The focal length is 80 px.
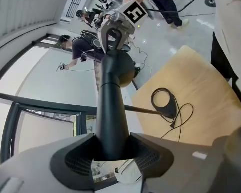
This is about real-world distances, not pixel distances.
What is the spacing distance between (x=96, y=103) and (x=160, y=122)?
3.298ft

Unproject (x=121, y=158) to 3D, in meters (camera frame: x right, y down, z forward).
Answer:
(0.003, 0.069, 0.070)

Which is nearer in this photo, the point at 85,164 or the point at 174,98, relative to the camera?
the point at 85,164

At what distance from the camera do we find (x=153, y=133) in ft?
1.613

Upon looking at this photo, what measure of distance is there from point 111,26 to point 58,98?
1.068 metres

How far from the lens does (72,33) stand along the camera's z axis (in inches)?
71.88

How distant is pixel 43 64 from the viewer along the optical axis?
91.9cm

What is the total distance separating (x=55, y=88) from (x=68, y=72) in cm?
50.2

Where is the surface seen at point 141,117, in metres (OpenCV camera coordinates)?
(0.170, 0.168, 0.606)

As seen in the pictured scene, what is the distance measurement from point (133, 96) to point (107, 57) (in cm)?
52.8

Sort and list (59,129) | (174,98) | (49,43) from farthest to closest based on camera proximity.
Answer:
1. (49,43)
2. (59,129)
3. (174,98)

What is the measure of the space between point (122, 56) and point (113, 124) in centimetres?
20.9

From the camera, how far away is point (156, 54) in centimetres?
140.8

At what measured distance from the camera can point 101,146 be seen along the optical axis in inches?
3.02

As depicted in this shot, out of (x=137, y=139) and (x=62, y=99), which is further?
(x=62, y=99)

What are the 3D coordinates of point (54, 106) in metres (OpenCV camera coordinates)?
(-0.756, 0.119, 0.678)

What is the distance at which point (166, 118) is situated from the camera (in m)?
0.448

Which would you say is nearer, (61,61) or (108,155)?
(108,155)

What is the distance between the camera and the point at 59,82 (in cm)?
98.2

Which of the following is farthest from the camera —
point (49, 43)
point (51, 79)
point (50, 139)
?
point (49, 43)

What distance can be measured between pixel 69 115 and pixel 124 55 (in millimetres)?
968

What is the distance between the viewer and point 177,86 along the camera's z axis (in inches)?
16.66

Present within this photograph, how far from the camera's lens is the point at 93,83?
4.808ft
